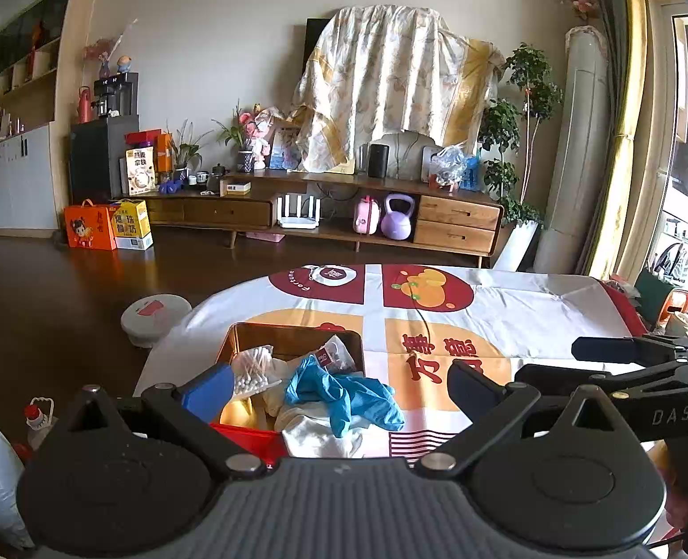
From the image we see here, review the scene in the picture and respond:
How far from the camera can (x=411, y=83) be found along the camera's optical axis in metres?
1.70

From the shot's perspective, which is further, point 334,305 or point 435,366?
point 334,305

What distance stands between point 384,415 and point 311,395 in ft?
0.27

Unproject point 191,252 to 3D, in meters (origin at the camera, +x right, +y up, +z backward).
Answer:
(-0.955, 0.170, -1.926)

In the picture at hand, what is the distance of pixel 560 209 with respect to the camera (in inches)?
69.15

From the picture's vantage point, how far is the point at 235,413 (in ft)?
1.07

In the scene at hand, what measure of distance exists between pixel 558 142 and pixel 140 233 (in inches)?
109.48

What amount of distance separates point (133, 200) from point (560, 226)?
2.74 metres

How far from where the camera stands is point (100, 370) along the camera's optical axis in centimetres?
100.6

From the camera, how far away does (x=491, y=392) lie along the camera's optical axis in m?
0.10

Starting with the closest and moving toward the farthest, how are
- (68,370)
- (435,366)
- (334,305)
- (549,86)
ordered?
(435,366) → (334,305) → (68,370) → (549,86)

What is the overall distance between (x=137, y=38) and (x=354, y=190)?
81.94 inches

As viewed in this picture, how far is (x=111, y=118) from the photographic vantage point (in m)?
1.63

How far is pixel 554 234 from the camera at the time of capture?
1.83 metres

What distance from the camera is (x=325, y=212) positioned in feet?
7.09

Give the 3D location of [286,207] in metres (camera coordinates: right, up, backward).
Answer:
(-0.358, 0.449, -2.011)

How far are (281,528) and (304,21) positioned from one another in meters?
2.32

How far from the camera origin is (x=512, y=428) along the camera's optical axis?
0.07 metres

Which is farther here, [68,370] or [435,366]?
[68,370]

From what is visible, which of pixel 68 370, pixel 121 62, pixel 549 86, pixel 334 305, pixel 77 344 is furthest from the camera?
pixel 121 62

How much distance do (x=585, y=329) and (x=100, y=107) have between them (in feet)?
9.48

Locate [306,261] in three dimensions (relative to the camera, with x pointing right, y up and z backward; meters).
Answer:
(-0.219, 0.104, -1.943)

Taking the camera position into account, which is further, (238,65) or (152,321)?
(238,65)
